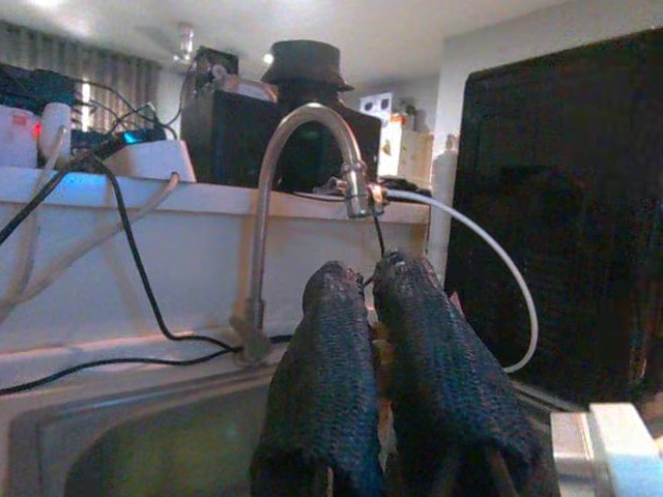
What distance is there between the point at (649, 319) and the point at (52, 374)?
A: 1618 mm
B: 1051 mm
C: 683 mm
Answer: C
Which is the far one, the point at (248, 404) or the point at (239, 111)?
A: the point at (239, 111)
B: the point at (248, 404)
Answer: A
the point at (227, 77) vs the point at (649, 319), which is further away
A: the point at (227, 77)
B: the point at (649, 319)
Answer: A
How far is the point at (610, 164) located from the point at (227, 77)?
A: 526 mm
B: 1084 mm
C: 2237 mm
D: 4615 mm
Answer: A
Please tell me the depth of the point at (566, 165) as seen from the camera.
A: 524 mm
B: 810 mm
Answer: A
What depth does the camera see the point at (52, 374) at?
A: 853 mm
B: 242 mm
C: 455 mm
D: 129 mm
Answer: C
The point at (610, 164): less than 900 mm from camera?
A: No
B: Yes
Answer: B
